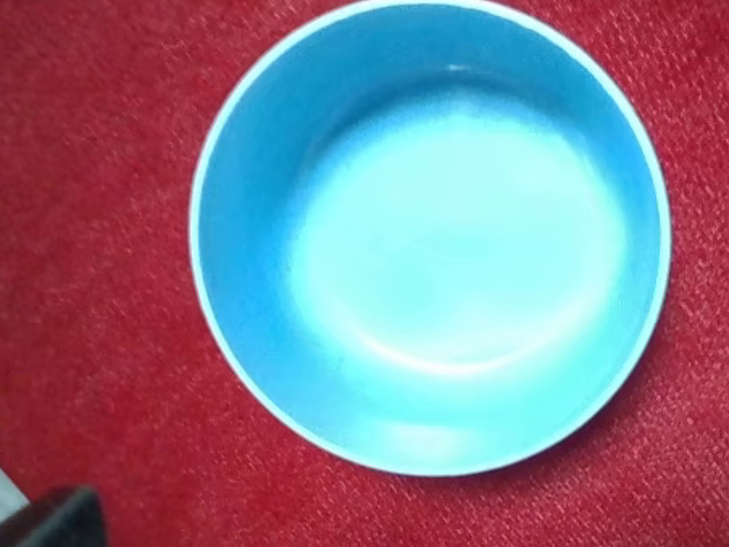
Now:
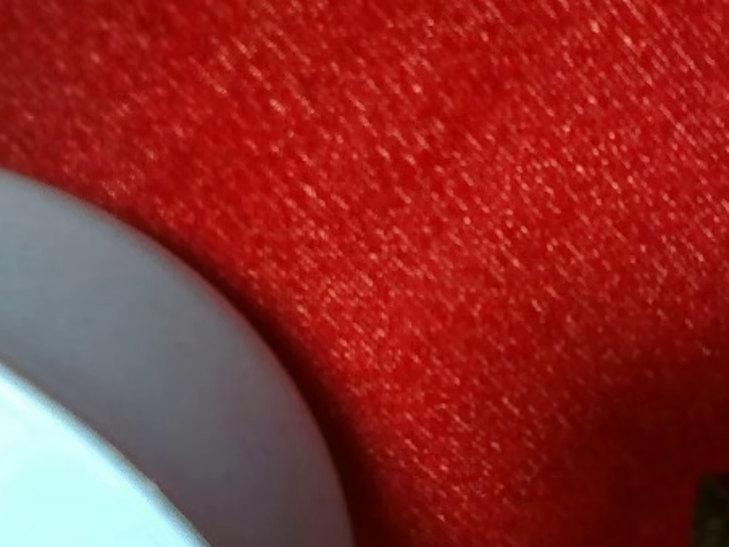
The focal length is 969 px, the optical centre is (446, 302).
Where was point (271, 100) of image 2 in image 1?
[620, 36]
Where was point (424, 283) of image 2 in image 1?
[676, 125]
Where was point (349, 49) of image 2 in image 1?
[658, 15]
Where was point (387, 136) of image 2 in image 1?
[669, 55]
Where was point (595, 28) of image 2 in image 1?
out of view
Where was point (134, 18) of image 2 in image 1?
out of view
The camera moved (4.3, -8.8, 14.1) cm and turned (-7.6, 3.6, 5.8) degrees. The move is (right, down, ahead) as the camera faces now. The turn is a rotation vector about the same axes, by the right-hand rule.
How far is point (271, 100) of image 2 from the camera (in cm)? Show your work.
Same point in image 1: (620, 36)
Lens distortion: small
With the camera's turn undone = (620, 36) rotated by (7.6, -3.6, -5.8) degrees = (529, -119)
Disparity in x = 529 - 271 = 258 px
Pixels from centre = 529 - 446 = 83 px
Depth = (focal length × move right - pixels from centre × move ahead) / disparity = (969 × 4.3 - 83 × 14.1) / 258 = (4166.7 - 1170.3) / 258 = 2996.4 / 258 = 11.6 cm
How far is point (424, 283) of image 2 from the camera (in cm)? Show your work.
Same point in image 1: (676, 125)
Lens distortion: small
With the camera's turn undone = (676, 125) rotated by (7.6, -3.6, -5.8) degrees = (594, -29)
Disparity in y = -29 - 283 = -312 px
Pixels from centre = -29 - 302 = -331 px
Depth = (focal length × move down - pixels from centre × move ahead) / disparity = (969 × (-8.8) - (-331) × 14.1) / (-312) = (-8527.2 - (-4667.1)) / (-312) = -3860.1 / (-312) = 12.4 cm
